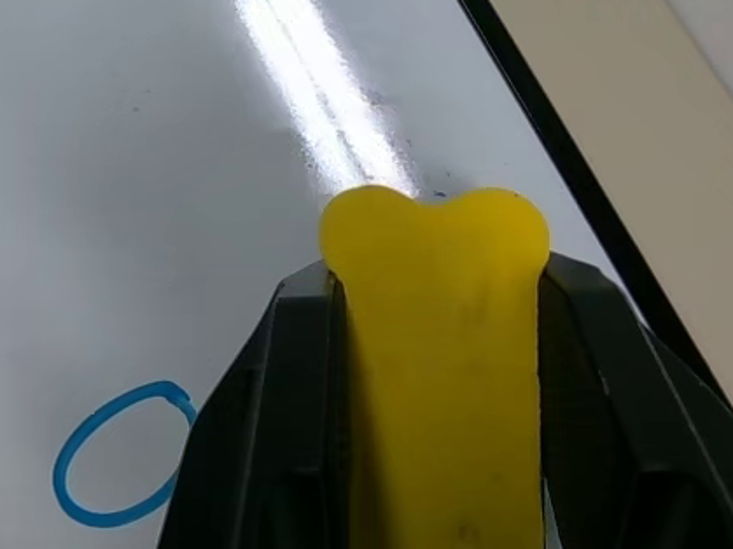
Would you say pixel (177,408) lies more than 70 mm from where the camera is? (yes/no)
yes
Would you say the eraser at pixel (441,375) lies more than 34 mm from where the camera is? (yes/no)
yes
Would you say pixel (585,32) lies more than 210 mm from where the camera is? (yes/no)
no
